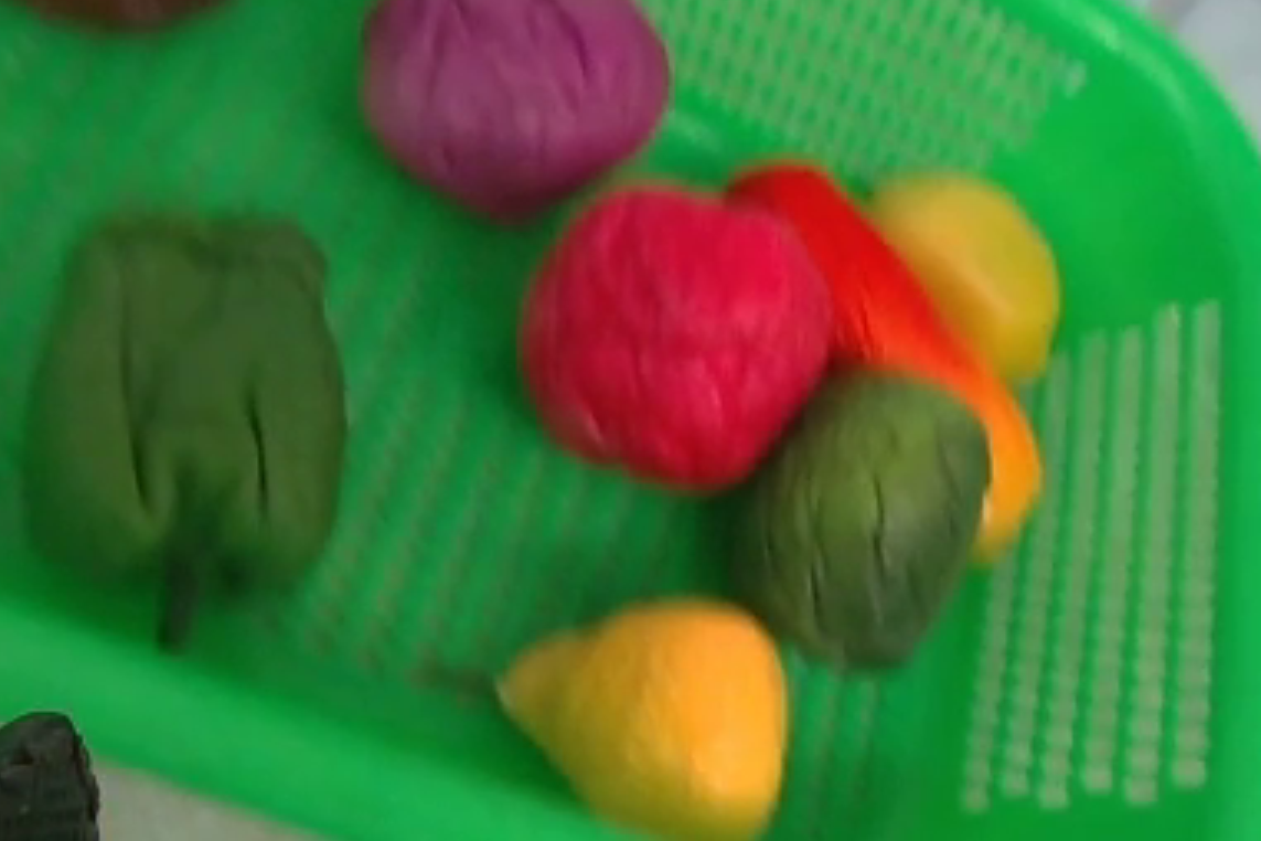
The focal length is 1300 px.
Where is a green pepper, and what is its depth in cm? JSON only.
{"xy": [180, 405], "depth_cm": 23.1}
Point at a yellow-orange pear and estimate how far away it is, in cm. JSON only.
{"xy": [663, 716], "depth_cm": 26.0}
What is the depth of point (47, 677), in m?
0.182
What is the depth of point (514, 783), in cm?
29.1
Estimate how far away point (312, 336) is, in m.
0.252
